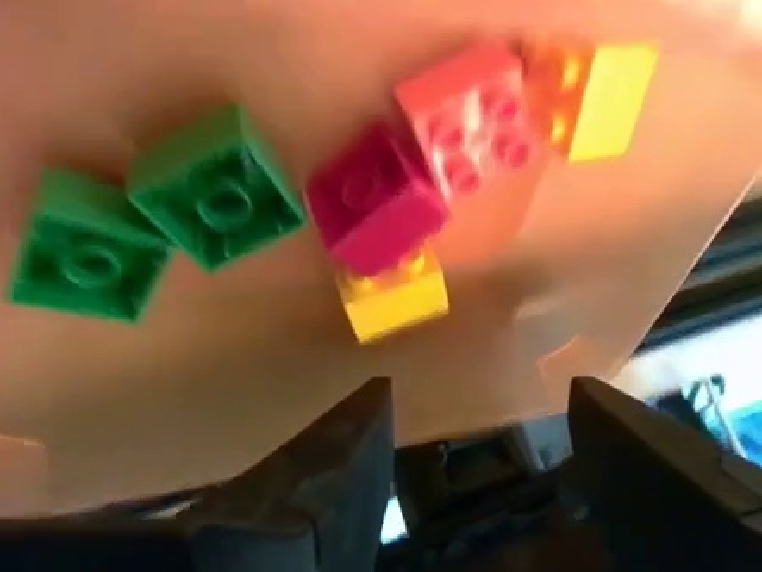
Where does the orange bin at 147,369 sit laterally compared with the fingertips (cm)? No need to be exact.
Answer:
11 left
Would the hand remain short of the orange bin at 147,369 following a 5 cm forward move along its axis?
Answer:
Yep.
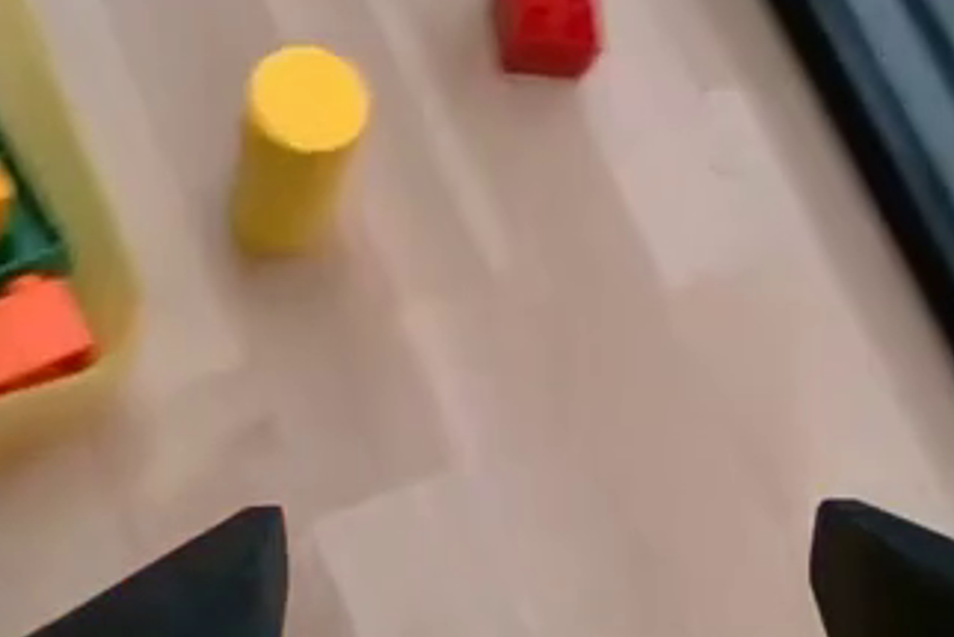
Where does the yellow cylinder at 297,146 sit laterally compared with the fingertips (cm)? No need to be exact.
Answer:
5 left
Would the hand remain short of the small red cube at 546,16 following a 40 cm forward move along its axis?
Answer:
Nope.
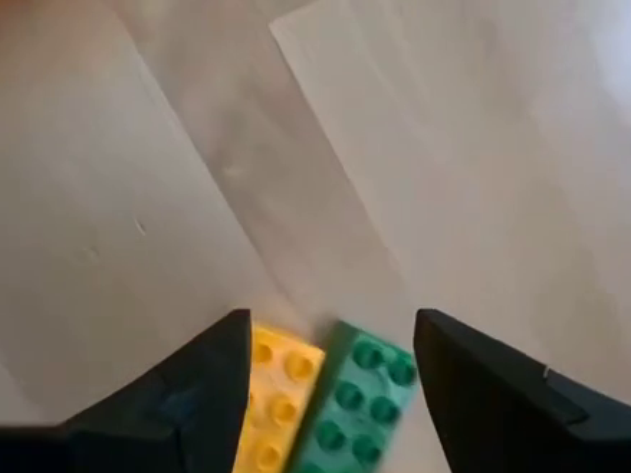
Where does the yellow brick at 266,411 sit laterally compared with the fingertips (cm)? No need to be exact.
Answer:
2 left
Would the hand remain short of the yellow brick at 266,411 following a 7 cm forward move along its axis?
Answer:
Nope.
